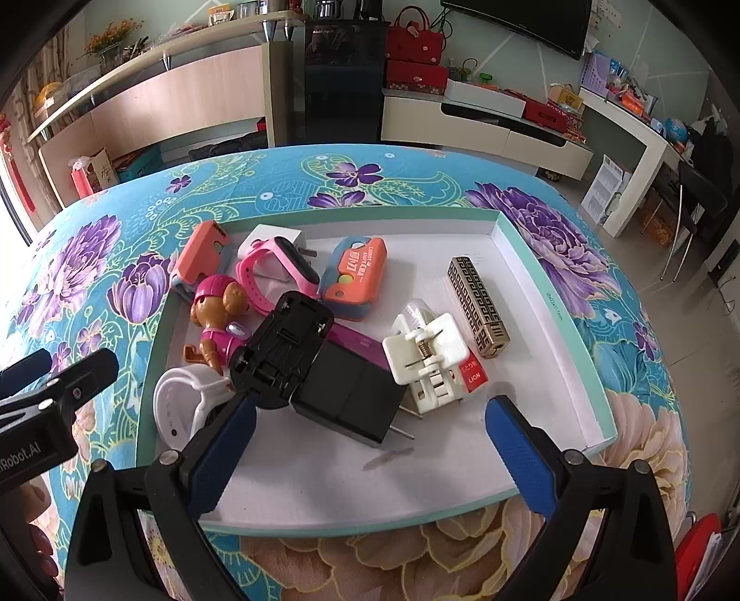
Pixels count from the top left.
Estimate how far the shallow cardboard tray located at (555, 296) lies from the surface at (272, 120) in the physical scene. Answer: The real-world distance between the surface at (272, 120) and the shallow cardboard tray located at (555, 296) is approximately 39.3 inches.
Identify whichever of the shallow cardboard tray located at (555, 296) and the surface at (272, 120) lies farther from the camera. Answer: In terms of distance to the camera, between the shallow cardboard tray located at (555, 296) and the surface at (272, 120) the larger belongs to the surface at (272, 120).
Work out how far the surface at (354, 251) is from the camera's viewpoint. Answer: Looking through the camera, the surface at (354, 251) is about 8.3 inches away.
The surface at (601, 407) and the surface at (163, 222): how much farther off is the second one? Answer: The camera's distance to the surface at (163, 222) is greater than its distance to the surface at (601, 407) by 4.7 inches.
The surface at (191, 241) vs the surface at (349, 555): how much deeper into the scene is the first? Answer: Taking the surface at (349, 555) as the reference, the surface at (191, 241) is farther away by 2.9 inches.
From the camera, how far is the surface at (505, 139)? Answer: The surface at (505, 139) has a depth from the camera of 44.1 inches.
